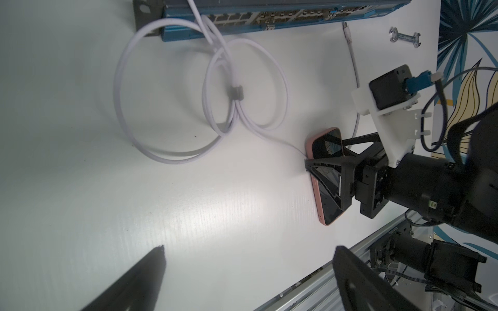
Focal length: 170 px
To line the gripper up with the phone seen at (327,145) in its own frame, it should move 12.8 cm right and 2.7 cm down.
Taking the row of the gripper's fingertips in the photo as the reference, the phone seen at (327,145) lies above it.
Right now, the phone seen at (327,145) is 23.6 cm from the gripper tips.
